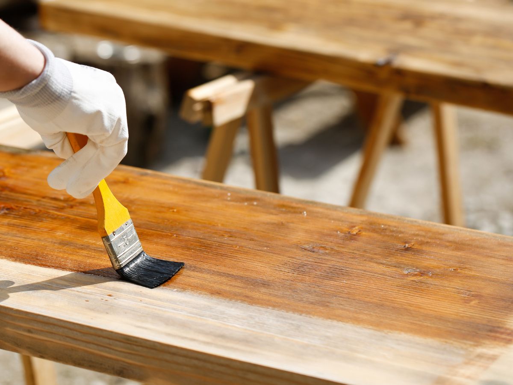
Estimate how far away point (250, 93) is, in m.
2.712
